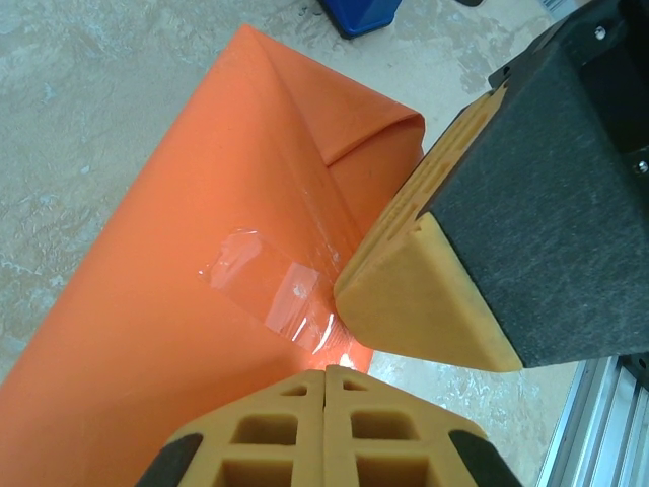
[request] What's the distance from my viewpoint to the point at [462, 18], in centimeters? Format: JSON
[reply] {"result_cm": 41.4}
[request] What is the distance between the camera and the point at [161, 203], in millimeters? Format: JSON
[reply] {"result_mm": 92}
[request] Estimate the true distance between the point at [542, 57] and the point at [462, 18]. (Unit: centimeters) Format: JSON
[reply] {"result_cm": 41.7}
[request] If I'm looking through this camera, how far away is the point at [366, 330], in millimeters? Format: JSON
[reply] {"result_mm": 97}
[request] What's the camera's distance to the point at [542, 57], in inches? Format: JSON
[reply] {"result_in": 2.7}
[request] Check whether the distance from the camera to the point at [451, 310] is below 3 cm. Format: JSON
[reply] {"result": false}
